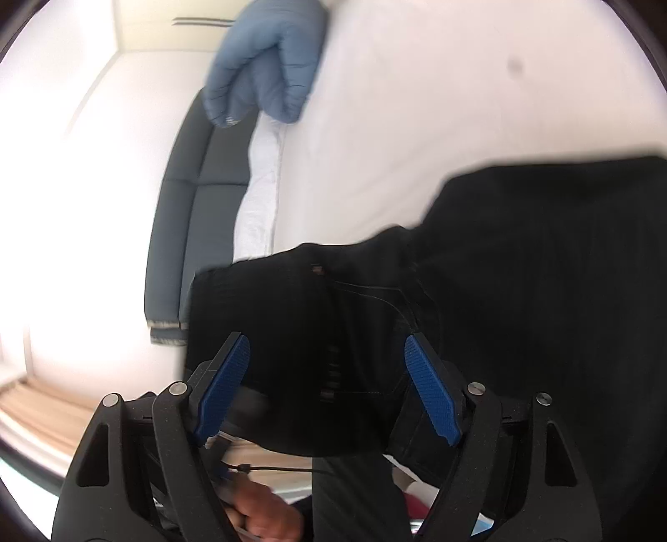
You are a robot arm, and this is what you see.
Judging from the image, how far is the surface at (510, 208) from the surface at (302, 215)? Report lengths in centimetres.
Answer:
58.5 cm.
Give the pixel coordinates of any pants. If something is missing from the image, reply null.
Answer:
(500, 292)
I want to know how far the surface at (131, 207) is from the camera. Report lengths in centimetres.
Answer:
148.1 cm.
